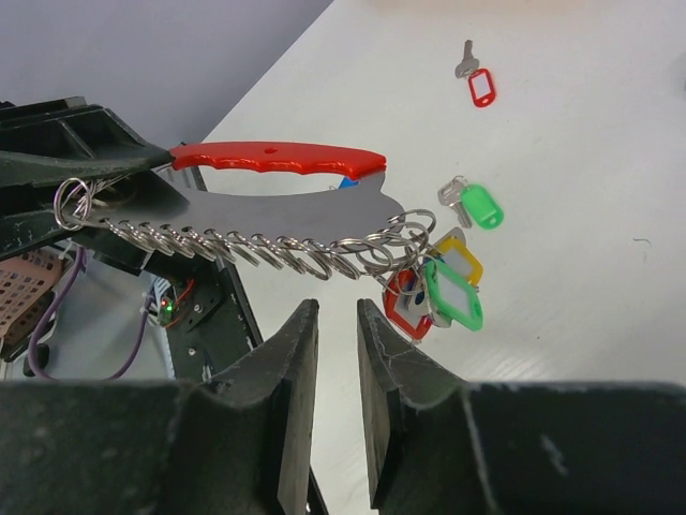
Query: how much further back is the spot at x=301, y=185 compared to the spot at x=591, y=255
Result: The spot at x=301, y=185 is 22.2 centimetres farther back.
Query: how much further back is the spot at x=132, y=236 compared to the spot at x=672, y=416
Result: The spot at x=132, y=236 is 13.4 centimetres farther back.
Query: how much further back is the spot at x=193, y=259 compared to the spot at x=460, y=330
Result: The spot at x=193, y=259 is 20.6 centimetres farther back.
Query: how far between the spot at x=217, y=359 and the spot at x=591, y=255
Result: Around 37.6 centimetres.
